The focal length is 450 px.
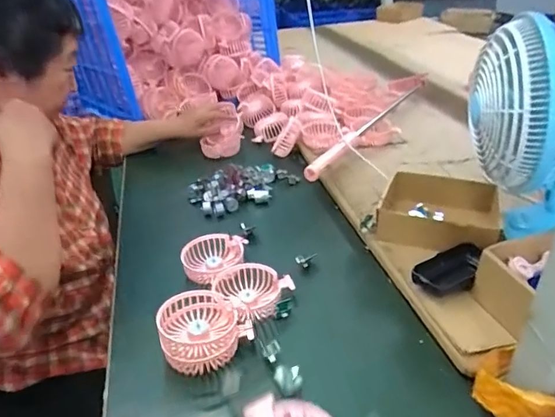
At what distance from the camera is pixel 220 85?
123.6 cm

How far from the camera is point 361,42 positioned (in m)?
1.508

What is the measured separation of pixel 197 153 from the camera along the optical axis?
1.015 metres

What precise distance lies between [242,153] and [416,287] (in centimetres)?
56.1

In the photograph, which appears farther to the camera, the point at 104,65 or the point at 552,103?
the point at 104,65

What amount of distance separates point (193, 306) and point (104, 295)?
366mm

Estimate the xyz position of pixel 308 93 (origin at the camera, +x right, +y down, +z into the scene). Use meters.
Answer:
(0.073, -0.269, 1.057)

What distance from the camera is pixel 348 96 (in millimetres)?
1033

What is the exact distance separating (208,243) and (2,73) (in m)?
0.371

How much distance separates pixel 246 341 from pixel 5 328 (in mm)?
294

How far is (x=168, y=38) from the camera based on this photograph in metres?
1.132

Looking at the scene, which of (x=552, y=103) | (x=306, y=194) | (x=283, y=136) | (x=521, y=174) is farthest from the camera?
(x=283, y=136)

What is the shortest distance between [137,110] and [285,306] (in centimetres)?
77.6

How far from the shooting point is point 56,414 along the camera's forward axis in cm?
79.4

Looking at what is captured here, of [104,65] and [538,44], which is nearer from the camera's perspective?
[538,44]

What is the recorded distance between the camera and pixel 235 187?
82.3 centimetres

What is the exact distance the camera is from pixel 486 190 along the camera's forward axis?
0.706 meters

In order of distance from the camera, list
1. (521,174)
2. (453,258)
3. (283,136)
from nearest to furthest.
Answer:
1. (521,174)
2. (453,258)
3. (283,136)

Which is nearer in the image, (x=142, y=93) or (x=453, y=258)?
(x=453, y=258)

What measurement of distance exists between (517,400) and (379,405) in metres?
0.125

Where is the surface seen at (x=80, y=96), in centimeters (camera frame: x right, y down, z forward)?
(-56.1, -31.9, 127.1)

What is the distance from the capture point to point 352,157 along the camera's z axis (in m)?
0.880

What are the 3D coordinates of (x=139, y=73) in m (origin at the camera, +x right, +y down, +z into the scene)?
(-0.372, -0.362, 1.203)
